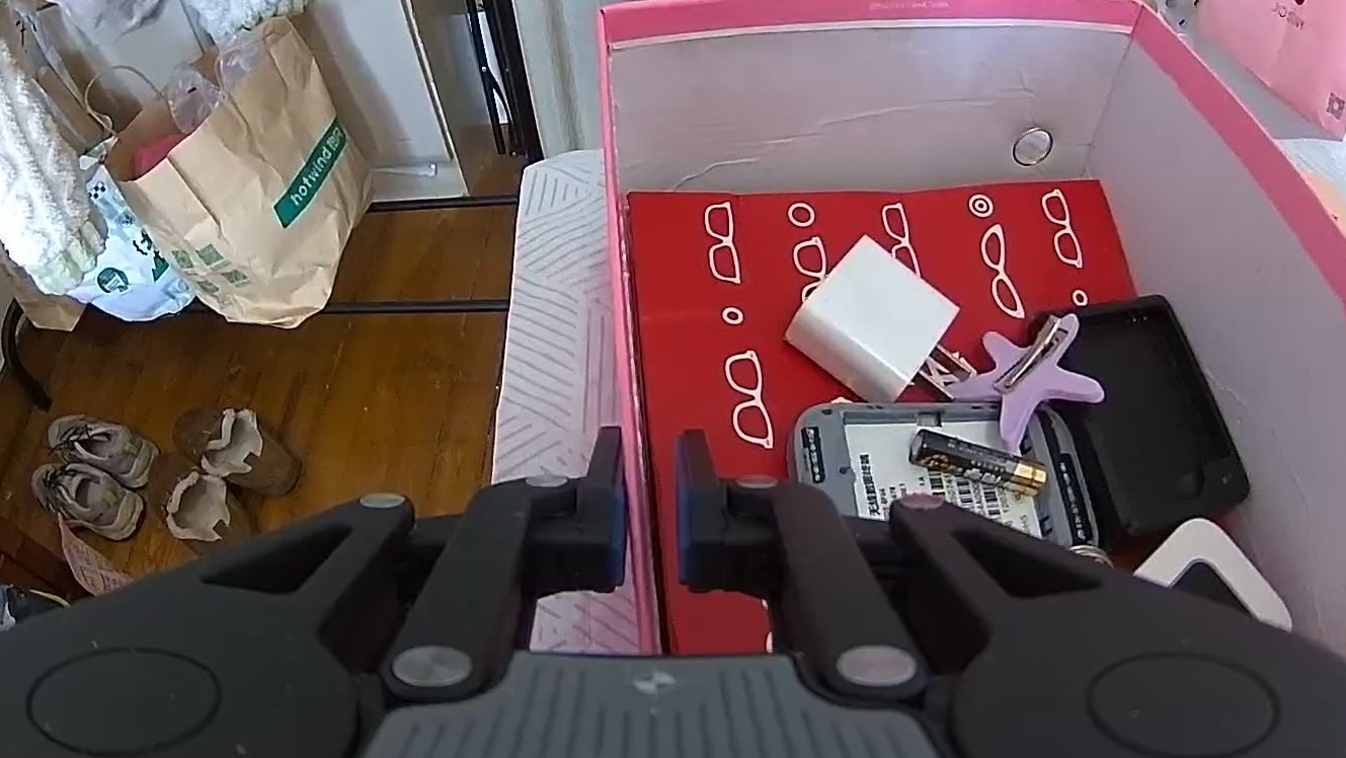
Query: width of the white charger?
[1] 6cm
[2] 8cm
[3] 12cm
[4] 4cm
Result: [4]
Query: Which one's nearer, the white charger or the paper bag?
[1] the paper bag
[2] the white charger
Result: [2]
Query: Estimate how far the purple star clip located at column 1039, row 368 lies from the pink box located at column 862, row 6 in the physical scene.
[1] 4cm
[2] 9cm
[3] 13cm
[4] 6cm
Result: [3]
Query: What's farther from the viewpoint: the pink box or the battery?
[1] the pink box
[2] the battery
Result: [1]
Query: What's the camera depth reading for the black case?
[1] 100cm
[2] 22cm
[3] 47cm
[4] 212cm
Result: [2]
